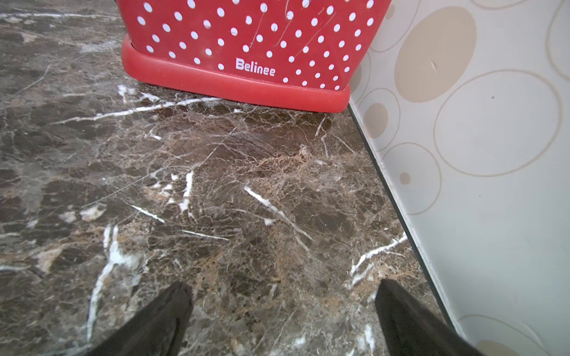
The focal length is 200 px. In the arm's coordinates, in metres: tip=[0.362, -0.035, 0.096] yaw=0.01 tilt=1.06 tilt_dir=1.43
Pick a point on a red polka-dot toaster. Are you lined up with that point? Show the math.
Red polka-dot toaster: at (278, 53)
Going straight down, the gripper lands at: (257, 301)
Error right in the image ~ -0.009 m, after correcting for the viewing angle (in raw pixels, the point is right of the landing spot)
Error up in the image ~ 0.204 m
Image right, in the arm's axes = (cos(yaw), sin(yaw)) = (cos(0.01), sin(0.01)) = (1.000, 0.010)
Image up, in the arm's axes = (-sin(yaw), cos(yaw)) = (-0.010, 1.000)
Move = error right * image right + error up * image up = -0.009 * (1.000, 0.010) + 0.204 * (-0.010, 1.000) = (-0.011, 0.204) m
Target = tip + move = (0.362, -0.035) + (-0.011, 0.204) = (0.351, 0.169) m
Length of the move = sqrt((-0.011)**2 + 0.204**2) = 0.204 m
Lined up (within 0.02 m)? 0.204 >= 0.02, so no
